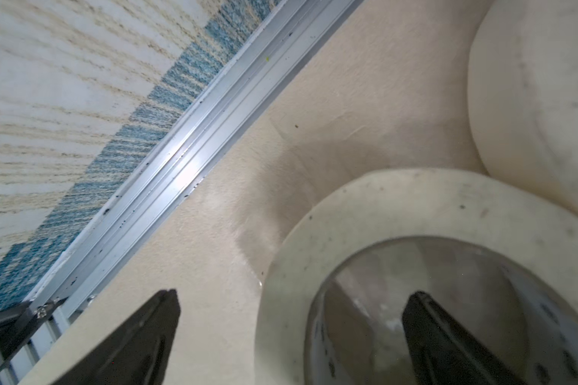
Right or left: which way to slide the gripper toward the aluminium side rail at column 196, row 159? Left.
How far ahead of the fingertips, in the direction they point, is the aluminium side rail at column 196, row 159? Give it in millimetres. 109 millimetres.
